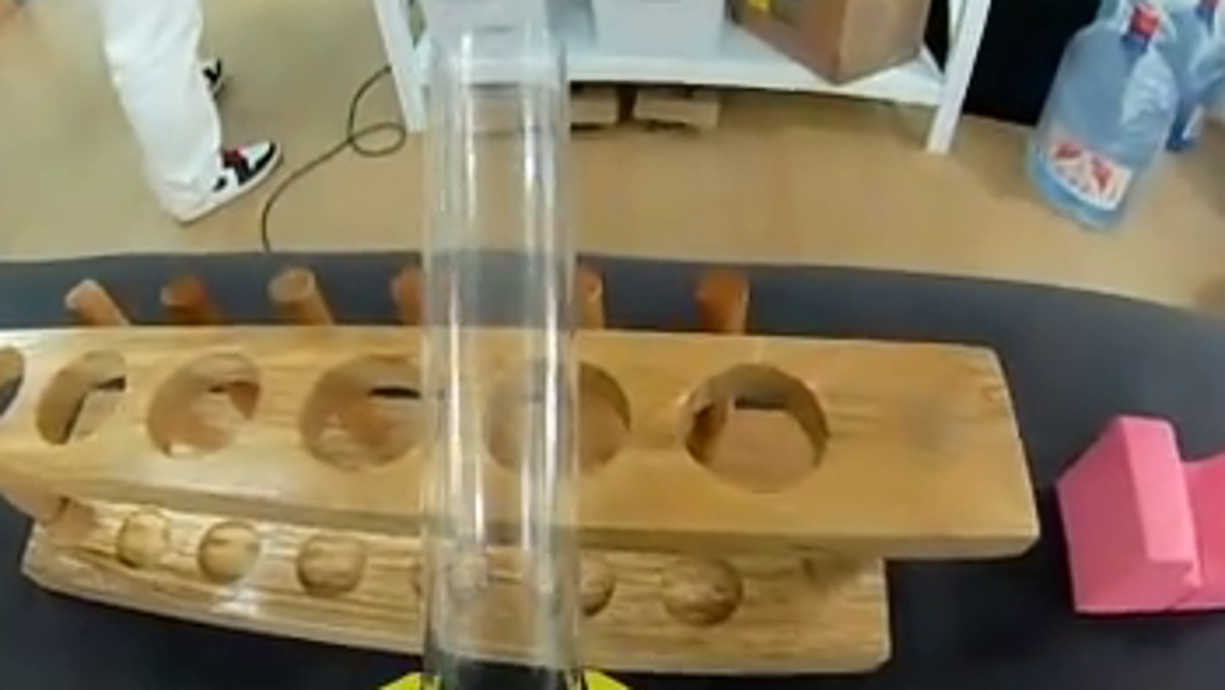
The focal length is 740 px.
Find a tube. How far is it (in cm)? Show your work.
Position in the image: (495, 218)
Edges: (425, 618), (579, 618)
Span in the image = 579 − 425 = 154 px
True span ≈ 2.2 cm
Depth = focal length × true span / span in the image = 740 × 2.2 / 154 = 10.6 cm
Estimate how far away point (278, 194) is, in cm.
150.8
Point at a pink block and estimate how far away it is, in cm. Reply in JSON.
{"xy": [1125, 506], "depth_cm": 14.1}
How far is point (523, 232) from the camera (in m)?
0.107
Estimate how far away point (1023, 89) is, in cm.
129.3
